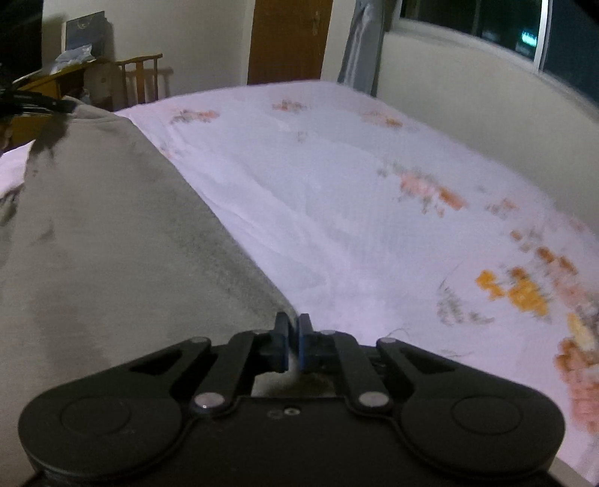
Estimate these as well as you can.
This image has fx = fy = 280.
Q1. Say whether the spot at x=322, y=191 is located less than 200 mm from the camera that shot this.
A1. no

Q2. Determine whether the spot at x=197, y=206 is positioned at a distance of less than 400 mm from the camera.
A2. yes

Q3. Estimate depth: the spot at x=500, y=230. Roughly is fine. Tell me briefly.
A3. Somewhere near 355 mm.

